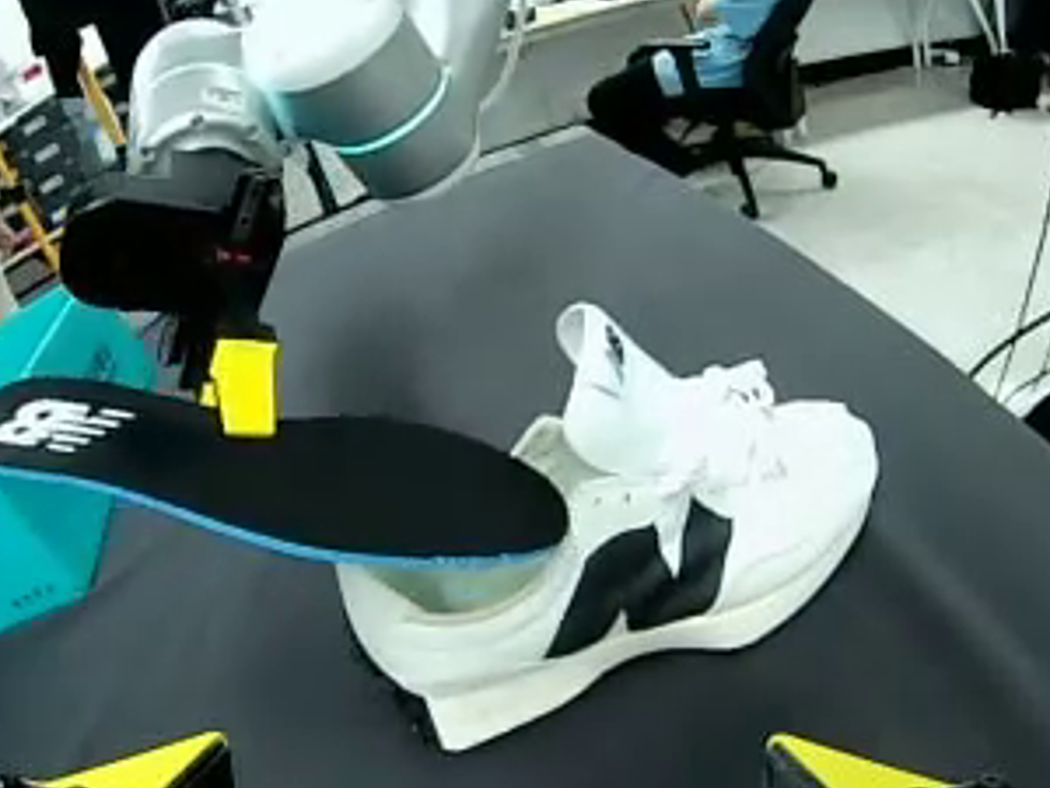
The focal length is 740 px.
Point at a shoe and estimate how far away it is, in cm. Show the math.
Location: (722, 502)
Edges: (435, 741), (761, 374)
Size in the image = √((761 - 435)² + (741 - 374)²) = 491 px
True size ≈ 24.7 cm
Distance = focal length × true size / size in the image = 740 × 24.7 / 491 = 37.2 cm
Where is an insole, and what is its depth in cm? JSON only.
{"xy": [341, 488], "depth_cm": 27.6}
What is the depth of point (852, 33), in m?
3.172
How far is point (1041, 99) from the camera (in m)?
2.568
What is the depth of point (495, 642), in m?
0.317
